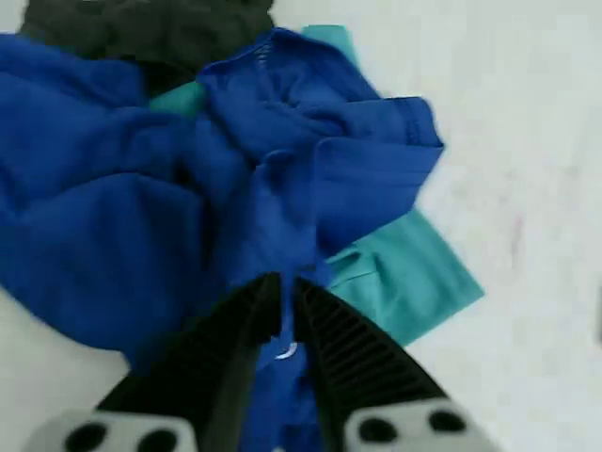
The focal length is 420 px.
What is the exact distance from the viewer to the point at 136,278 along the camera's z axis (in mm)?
195

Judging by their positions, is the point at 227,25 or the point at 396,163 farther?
the point at 227,25

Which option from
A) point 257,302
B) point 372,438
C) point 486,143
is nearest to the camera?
point 372,438

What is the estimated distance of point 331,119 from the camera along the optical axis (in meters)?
0.191

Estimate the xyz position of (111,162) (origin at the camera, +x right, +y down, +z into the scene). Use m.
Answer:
(-0.090, -0.030, 0.203)

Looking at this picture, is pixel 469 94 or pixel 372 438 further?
pixel 469 94

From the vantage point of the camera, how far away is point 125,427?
72 millimetres

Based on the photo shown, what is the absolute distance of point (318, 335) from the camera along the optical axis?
4.08 inches

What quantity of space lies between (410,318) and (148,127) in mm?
159

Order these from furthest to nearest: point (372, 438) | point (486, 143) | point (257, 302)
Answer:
point (486, 143), point (257, 302), point (372, 438)

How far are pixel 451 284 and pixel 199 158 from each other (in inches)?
5.28

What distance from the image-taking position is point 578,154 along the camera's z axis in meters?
0.211

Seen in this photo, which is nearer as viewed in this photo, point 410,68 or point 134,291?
point 134,291

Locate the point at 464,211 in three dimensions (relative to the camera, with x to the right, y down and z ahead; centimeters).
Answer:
(8.3, -0.7, 21.8)

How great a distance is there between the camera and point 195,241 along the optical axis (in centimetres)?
18.8

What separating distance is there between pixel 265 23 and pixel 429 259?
0.159 meters

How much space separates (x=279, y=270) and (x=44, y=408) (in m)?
0.181

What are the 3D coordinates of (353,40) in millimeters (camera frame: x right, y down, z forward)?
(30, -107, 245)

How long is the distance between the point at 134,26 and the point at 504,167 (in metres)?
0.210

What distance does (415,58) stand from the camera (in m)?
0.236

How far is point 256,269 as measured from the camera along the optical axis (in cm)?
16.6

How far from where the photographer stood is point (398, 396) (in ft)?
0.275

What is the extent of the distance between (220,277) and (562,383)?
16.4 centimetres
